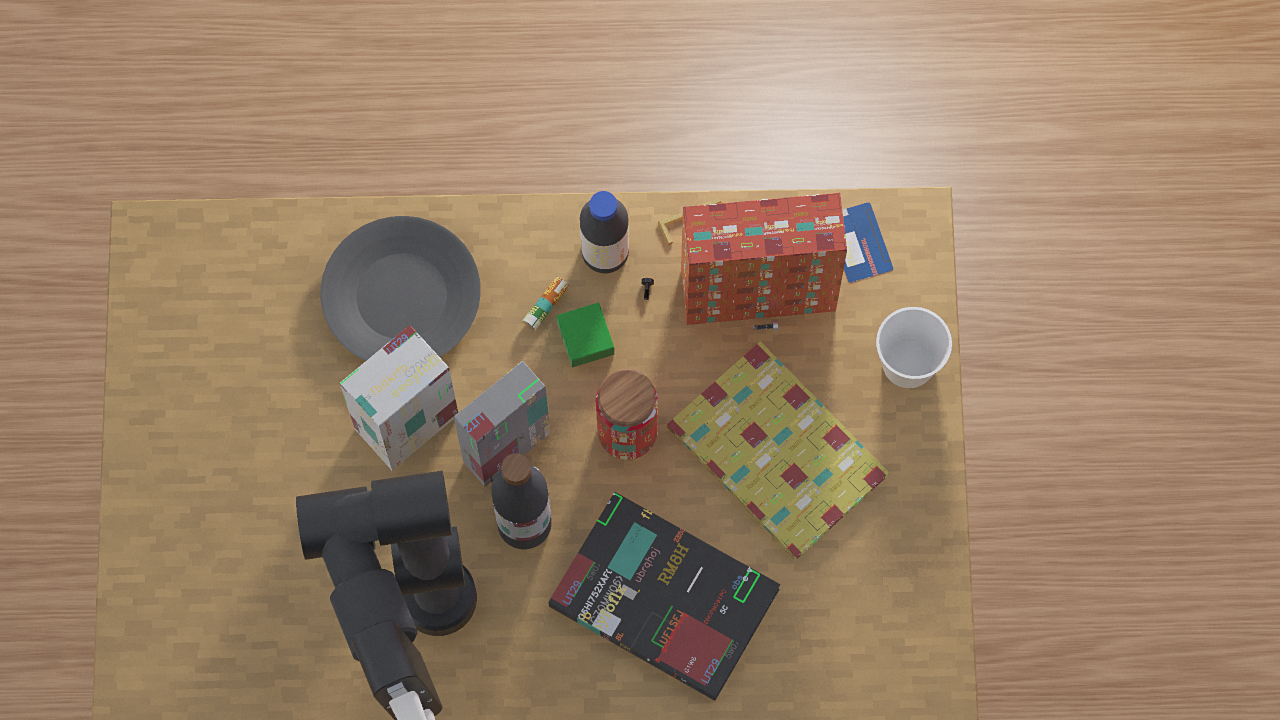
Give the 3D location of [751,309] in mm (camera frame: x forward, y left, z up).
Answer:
(3410, -124, 56)

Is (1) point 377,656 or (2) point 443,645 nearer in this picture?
(1) point 377,656

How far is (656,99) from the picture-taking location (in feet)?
14.390

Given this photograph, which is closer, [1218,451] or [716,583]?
[716,583]

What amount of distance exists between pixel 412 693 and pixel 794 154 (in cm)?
164.4

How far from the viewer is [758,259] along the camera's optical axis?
3250 mm

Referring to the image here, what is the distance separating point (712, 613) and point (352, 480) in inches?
16.84

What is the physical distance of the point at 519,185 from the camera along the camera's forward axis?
14.262 feet

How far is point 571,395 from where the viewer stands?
11.211 ft

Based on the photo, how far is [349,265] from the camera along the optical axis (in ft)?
11.323

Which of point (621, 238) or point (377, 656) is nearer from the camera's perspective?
point (377, 656)

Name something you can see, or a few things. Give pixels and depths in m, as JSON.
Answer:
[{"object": "box", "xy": [762, 258], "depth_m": 3.248}, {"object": "bottle", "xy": [604, 233], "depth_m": 3.349}]

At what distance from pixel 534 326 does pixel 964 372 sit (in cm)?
101.4

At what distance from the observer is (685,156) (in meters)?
4.360

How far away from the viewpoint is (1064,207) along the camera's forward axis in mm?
4335

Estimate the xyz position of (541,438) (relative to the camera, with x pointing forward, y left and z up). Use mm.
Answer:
(3392, 109, -87)

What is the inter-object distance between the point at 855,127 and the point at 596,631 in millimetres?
1272

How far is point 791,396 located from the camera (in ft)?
11.162
